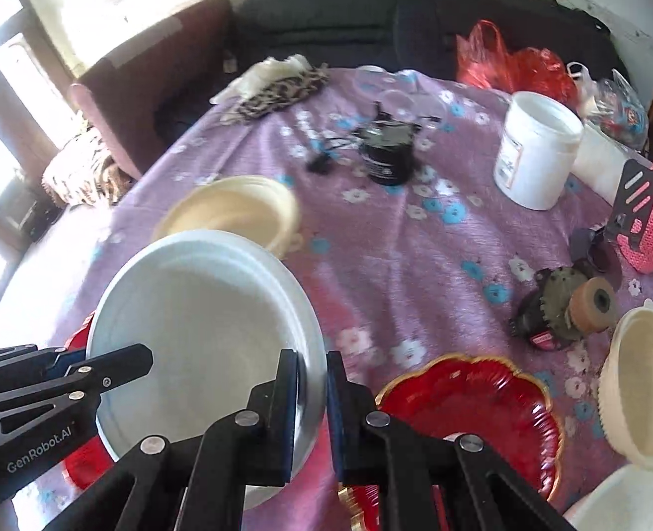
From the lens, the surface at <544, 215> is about 10.7 inches away.
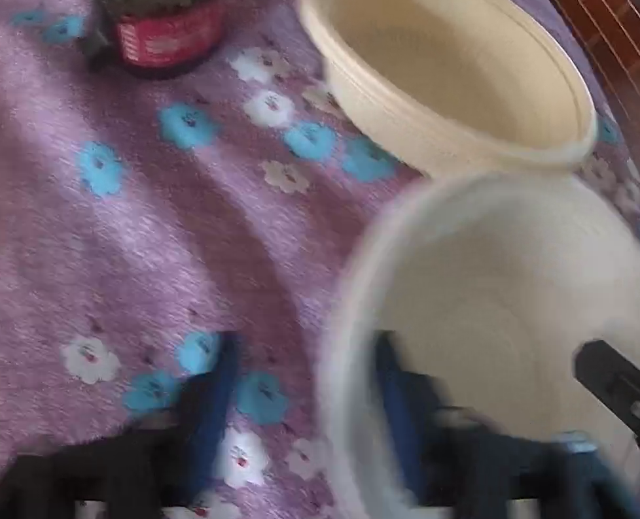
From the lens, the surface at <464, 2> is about 6.9 inches away.
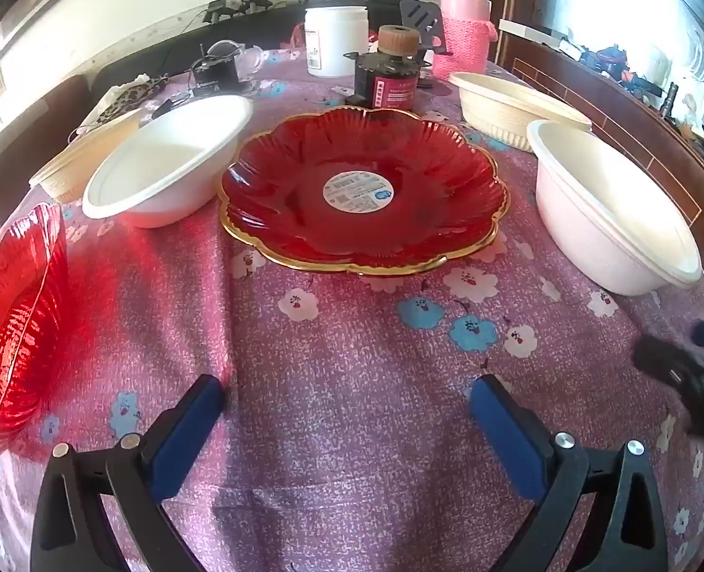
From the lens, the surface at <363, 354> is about 4.6 inches away.
